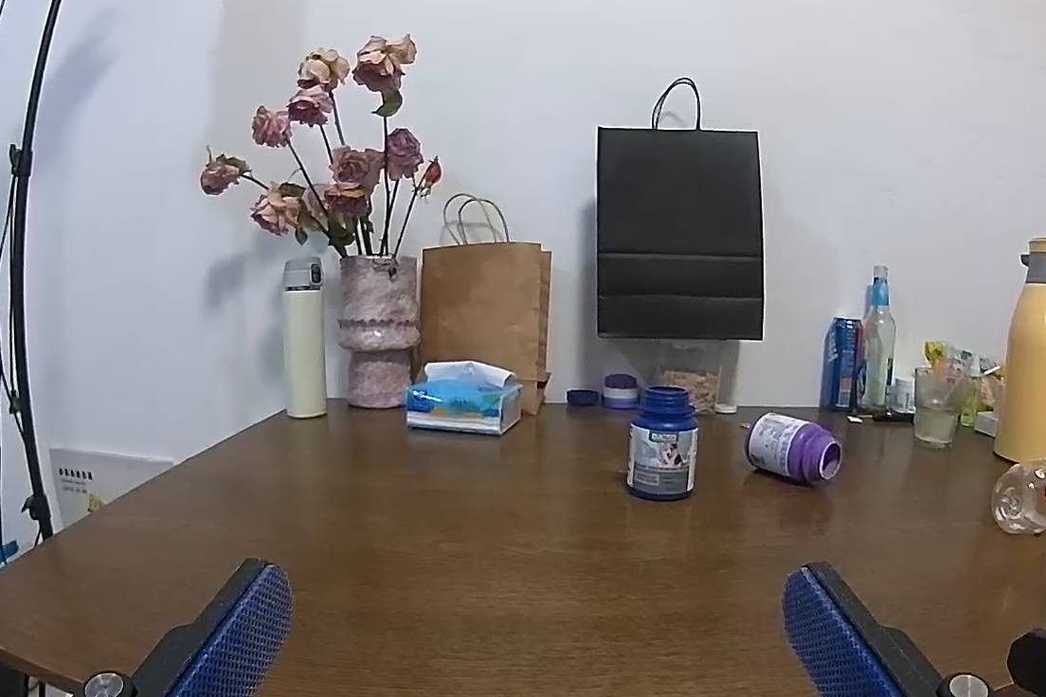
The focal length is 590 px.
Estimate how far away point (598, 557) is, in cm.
40.6
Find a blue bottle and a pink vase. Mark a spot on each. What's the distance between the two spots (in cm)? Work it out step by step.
Blue bottle: pixel (662, 435), depth ≈ 50.8 cm
Pink vase: pixel (378, 314), depth ≈ 85.5 cm
Offset in the image plane ≈ 38.2 cm
Depth offset = 85.5 - 50.8 = 34.7 cm
Distance = √(offset in the image plane² + depth offset²) = √(38.2² + 34.7²) = 51.6 cm
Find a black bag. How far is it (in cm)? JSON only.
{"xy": [678, 195], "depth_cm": 80.8}
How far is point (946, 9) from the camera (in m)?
0.82
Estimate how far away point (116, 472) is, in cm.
104.1
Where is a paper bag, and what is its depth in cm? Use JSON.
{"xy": [483, 302], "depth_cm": 89.6}
